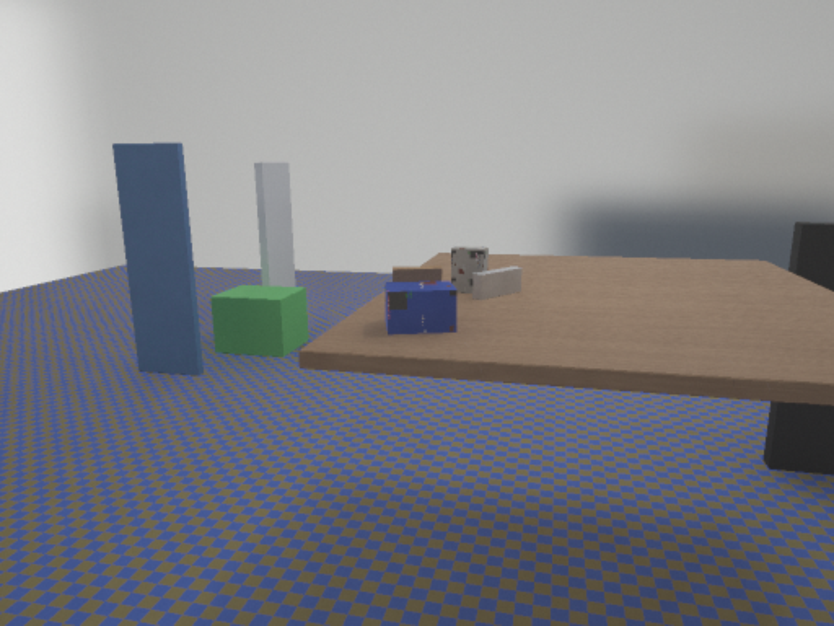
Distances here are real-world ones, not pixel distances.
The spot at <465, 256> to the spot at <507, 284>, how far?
11.0 centimeters
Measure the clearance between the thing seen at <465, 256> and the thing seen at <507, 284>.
1.4 centimeters
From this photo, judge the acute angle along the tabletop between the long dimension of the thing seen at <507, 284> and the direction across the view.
42°
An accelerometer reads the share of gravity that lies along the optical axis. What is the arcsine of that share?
13°
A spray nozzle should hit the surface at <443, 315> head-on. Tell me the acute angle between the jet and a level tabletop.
0°
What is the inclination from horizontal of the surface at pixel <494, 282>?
89°
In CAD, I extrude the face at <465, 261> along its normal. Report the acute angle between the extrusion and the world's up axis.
90°
